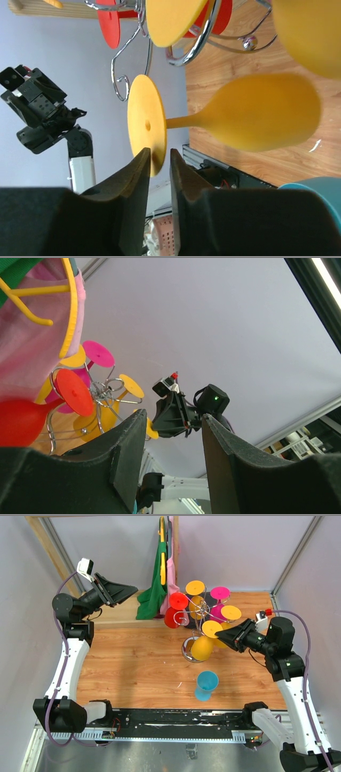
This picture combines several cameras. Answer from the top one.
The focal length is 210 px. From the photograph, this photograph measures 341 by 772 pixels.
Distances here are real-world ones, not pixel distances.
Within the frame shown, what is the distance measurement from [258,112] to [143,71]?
781mm

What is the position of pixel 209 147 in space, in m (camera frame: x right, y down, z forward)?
(0.146, 0.076, 0.752)

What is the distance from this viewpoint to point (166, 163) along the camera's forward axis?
3.182ft

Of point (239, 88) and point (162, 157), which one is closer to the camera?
point (162, 157)

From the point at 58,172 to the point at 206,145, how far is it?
58.2 cm

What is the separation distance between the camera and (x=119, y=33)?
237 mm

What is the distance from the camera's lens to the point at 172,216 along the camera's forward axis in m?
0.937

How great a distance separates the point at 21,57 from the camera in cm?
72.2

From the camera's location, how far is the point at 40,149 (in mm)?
486

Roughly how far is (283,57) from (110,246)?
0.473m

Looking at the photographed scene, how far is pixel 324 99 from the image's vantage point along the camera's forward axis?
35.2 cm

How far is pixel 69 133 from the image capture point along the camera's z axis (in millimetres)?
492

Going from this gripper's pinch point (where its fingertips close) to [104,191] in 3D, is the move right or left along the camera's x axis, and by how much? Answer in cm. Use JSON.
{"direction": "left", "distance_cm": 1.7}

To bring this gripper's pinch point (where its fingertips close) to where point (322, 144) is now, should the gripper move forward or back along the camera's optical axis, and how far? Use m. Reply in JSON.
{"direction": "forward", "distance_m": 0.215}

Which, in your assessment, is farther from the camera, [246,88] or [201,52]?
[201,52]

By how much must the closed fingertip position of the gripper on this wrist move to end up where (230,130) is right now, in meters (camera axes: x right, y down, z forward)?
(0.052, -0.017, 0.005)

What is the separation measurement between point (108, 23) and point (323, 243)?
0.291 metres

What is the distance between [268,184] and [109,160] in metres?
0.615

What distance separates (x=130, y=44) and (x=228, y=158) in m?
0.593

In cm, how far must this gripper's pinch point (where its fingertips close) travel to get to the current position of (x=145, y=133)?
2.2

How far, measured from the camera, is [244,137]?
15.5 centimetres

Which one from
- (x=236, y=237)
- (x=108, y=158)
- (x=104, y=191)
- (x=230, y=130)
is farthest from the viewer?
(x=108, y=158)

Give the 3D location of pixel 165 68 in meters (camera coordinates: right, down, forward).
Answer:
(-0.015, -0.254, 0.909)

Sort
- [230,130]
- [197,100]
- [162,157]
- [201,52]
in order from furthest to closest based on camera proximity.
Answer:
[197,100] → [201,52] → [230,130] → [162,157]

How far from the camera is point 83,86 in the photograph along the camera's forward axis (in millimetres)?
802

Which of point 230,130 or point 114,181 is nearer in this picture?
point 114,181

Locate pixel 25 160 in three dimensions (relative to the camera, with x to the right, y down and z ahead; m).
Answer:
(-0.532, 0.125, 0.759)
